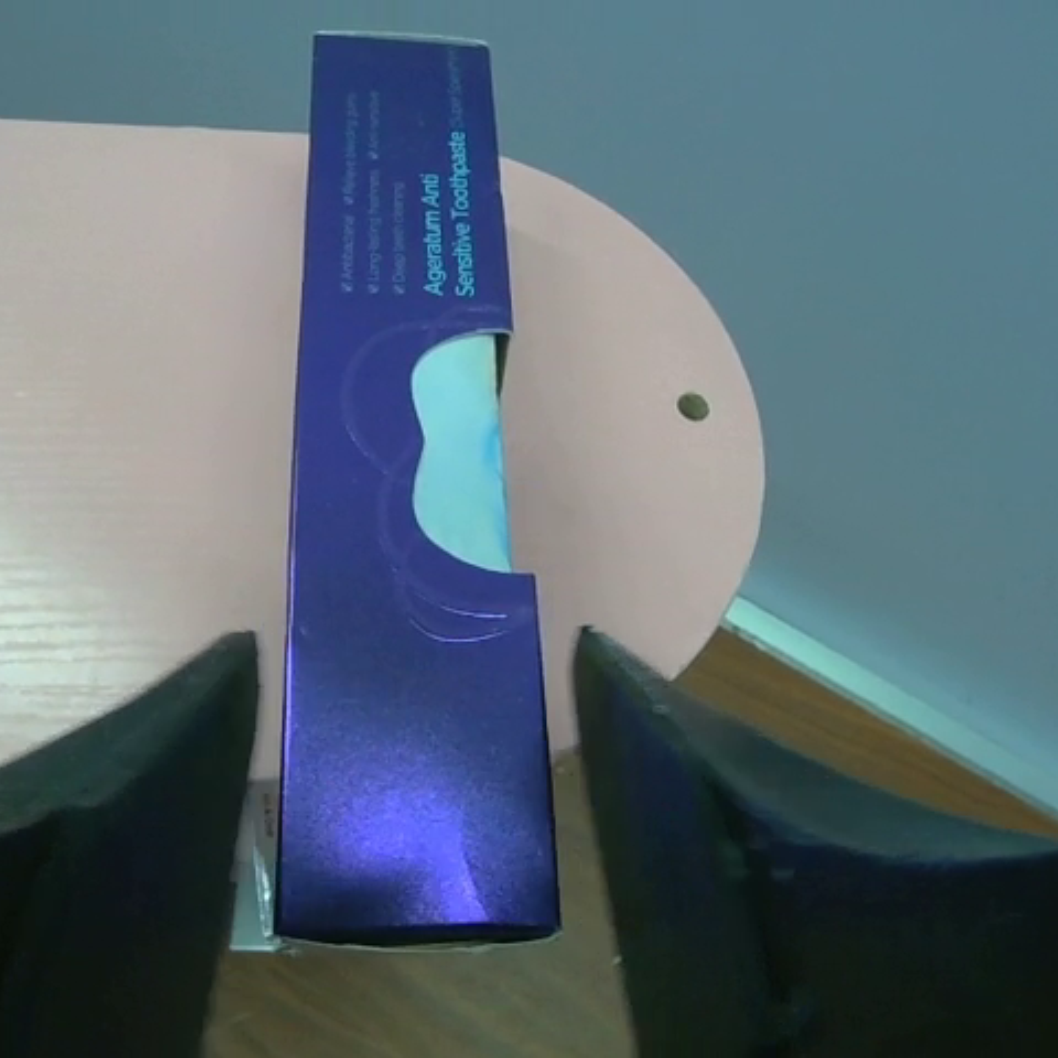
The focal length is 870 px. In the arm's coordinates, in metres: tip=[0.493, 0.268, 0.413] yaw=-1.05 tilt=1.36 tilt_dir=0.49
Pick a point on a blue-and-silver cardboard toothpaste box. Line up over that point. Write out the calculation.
Blue-and-silver cardboard toothpaste box: at (417, 776)
Spot straight below the gripper: (415, 646)
Gap right in the picture ≈ 0.000 m
Gap up in the picture ≈ -0.024 m
Picture right, in the arm's axes = (cos(yaw), sin(yaw)) = (cos(-1.05), sin(-1.05)) = (0.498, -0.867)
Picture up, in the arm's axes = (-sin(yaw), cos(yaw)) = (0.867, 0.498)
Move = gap right × picture right + gap up × picture up = 0.000 × (0.498, -0.867) + (-0.024) × (0.867, 0.498) = (-0.021, -0.012) m
Target = tip + move = (0.493, 0.268) + (-0.021, -0.012) = (0.472, 0.256) m
Distance to move = √((-0.021)² + (-0.012)²) = 0.024 m
Lined up already (within 0.02 m)? 0.024 ≥ 0.02, so no
